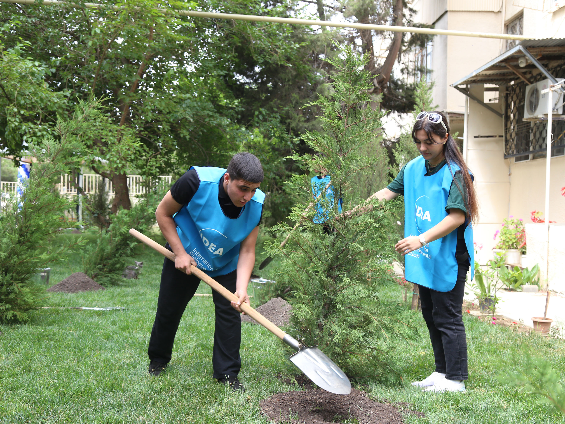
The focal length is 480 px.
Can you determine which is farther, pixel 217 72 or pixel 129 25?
pixel 217 72

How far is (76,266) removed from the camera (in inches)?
412

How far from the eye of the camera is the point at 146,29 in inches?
388

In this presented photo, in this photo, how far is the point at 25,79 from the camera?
828 centimetres

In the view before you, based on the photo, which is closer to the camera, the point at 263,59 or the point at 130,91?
the point at 130,91

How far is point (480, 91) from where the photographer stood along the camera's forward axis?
10383 mm

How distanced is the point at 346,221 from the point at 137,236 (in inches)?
60.5

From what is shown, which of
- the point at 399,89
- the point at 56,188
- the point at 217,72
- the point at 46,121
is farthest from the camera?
the point at 399,89

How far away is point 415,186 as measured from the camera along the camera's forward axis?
349 cm

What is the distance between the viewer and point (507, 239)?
8580 mm

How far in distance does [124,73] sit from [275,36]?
4.27m

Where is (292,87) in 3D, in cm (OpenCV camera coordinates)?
(32, -386, 1472)

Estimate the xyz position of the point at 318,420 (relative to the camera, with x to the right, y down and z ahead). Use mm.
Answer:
(220, 1258, 2867)

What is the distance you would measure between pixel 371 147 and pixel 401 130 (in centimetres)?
428

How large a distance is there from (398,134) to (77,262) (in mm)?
10751

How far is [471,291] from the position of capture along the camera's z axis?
7142mm

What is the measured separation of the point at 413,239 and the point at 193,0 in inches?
408

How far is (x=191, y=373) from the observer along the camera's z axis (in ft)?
11.9

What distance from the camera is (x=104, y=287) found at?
805 cm

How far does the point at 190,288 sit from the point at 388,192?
1662 millimetres

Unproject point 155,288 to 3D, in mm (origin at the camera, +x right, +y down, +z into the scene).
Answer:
(-2206, 1329, 8255)

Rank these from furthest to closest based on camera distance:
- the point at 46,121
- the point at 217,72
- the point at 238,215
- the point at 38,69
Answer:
the point at 217,72
the point at 46,121
the point at 38,69
the point at 238,215

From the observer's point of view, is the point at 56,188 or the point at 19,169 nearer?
the point at 56,188
